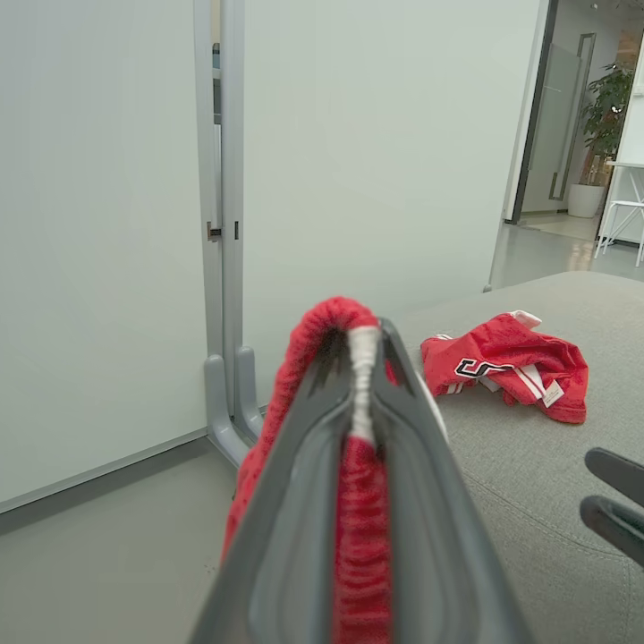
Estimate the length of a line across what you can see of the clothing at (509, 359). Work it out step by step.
Real span ≈ 20.3 cm
Edge pixels: (423, 342), (588, 376)
Span in pixels = sqrt((588 - 423)^2 + (376 - 342)^2) = 168 px
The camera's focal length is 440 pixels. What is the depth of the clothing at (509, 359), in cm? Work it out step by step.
Depth = focal length * real span / span in pixels = 440 * 20.3 / 168 = 53.2 cm
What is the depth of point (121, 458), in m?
0.79
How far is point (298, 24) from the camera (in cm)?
78.3
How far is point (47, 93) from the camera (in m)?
0.57
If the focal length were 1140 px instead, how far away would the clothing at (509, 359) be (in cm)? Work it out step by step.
Depth = focal length * real span / span in pixels = 1140 * 20.3 / 168 = 137.8 cm
